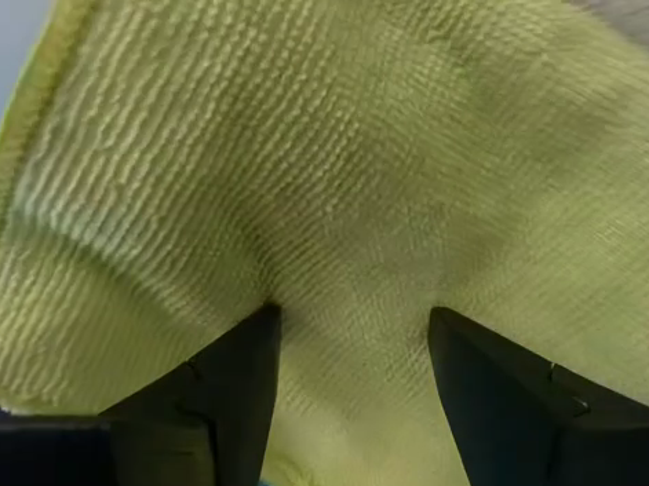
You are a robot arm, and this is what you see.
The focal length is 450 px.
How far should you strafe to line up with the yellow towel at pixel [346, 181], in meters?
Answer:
Left 0.005 m
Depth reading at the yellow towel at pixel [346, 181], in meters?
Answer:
About 0.093 m
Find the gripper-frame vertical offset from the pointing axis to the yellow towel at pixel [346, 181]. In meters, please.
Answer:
Up 0.037 m
